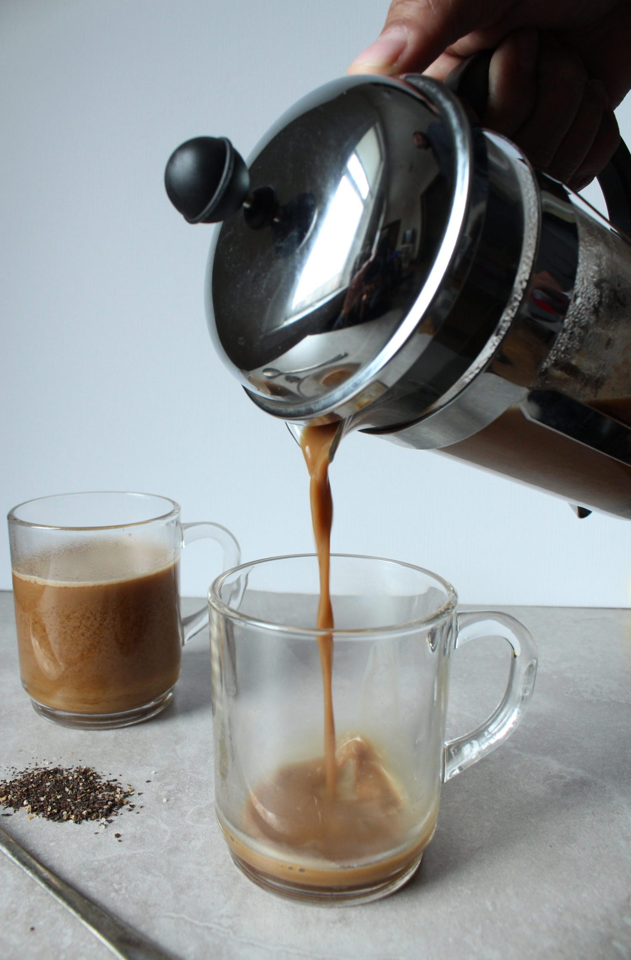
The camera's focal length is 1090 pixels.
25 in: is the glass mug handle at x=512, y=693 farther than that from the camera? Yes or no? no
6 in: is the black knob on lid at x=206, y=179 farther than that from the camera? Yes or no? yes
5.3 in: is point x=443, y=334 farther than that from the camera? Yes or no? yes
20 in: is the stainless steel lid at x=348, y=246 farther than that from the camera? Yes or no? no
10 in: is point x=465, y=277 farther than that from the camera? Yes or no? yes
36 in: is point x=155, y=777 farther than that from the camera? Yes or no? no
